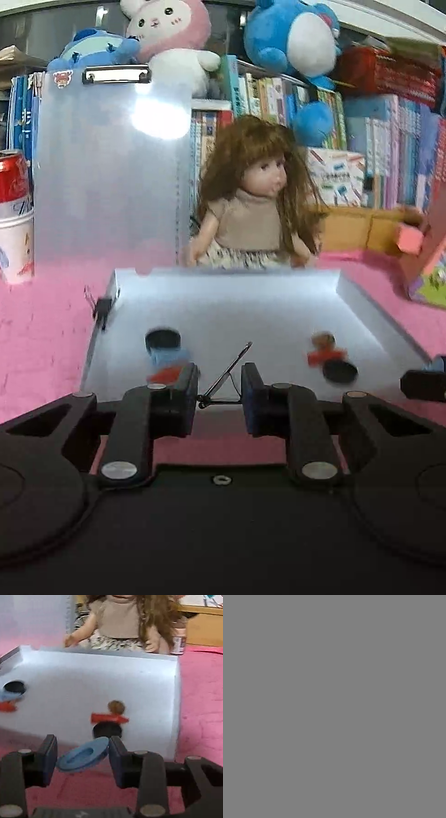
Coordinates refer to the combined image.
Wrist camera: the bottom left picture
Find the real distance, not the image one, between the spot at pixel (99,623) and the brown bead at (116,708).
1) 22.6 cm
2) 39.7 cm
1) 22.6 cm
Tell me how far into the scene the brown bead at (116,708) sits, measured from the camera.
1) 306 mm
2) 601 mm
1) 306 mm
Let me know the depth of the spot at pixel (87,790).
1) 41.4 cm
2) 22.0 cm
2) 22.0 cm
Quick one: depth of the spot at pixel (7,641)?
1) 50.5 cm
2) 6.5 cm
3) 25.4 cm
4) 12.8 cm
1) 50.5 cm
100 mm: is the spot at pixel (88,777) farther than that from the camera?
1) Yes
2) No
1) Yes
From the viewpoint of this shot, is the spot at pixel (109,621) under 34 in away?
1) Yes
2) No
1) Yes
